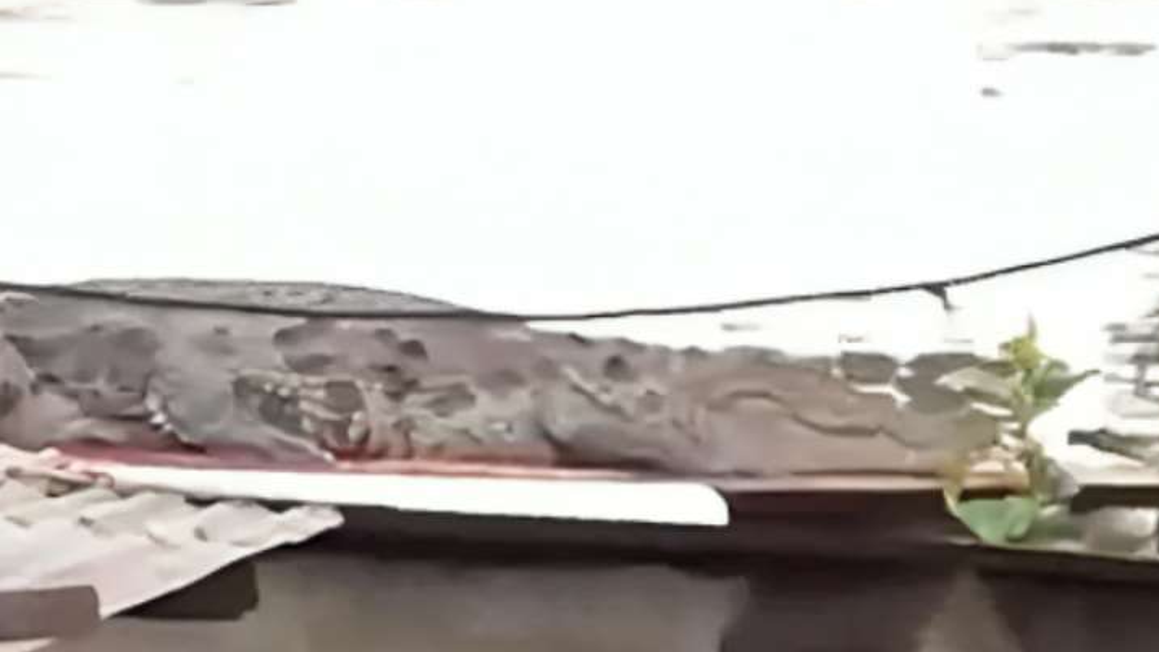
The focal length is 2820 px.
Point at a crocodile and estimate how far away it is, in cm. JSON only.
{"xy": [246, 381], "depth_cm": 413.0}
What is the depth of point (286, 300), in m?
4.12
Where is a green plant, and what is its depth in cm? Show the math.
Position in the image: (1015, 440)
Endpoints: (1007, 541), (1024, 329)
Apparent span = sqrt((1024 - 1007)**2 + (541 - 329)**2) = 213 px
Actual span ~ 30.9 cm
Depth = focal length * actual span / apparent span = 2820 * 30.9 / 213 = 409.1 cm
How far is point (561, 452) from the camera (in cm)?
410.6
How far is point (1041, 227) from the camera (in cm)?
409.4
